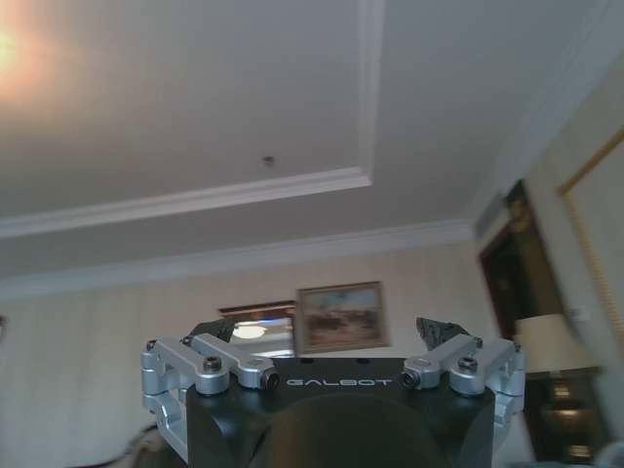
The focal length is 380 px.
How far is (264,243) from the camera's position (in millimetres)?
3878

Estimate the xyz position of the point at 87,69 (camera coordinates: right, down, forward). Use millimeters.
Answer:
(-1099, -836, 1886)

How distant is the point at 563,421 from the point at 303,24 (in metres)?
2.381

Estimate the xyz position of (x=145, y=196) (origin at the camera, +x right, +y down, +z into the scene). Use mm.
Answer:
(-1303, -327, 3067)

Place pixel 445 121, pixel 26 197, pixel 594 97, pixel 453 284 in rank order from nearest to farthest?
pixel 594 97 → pixel 445 121 → pixel 26 197 → pixel 453 284

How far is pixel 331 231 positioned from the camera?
12.376 ft

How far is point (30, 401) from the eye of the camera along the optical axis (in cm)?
365.9

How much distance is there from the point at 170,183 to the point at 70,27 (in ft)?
4.457

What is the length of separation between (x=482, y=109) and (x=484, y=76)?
285 mm

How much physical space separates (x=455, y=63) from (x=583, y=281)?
4.525 ft

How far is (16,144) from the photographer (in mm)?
2350

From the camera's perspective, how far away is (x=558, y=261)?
2321 millimetres

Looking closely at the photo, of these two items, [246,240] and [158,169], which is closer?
[158,169]

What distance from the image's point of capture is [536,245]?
2510 mm

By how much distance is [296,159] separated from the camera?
2.798 meters

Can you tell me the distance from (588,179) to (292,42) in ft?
5.453

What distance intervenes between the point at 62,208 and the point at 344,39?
8.599ft

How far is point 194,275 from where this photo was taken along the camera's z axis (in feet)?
12.949

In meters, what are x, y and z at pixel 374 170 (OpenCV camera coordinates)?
(0.493, -0.490, 2.797)

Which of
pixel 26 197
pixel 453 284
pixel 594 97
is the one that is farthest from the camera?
pixel 453 284

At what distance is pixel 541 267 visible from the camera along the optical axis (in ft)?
8.169

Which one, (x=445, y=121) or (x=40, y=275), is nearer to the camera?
(x=445, y=121)
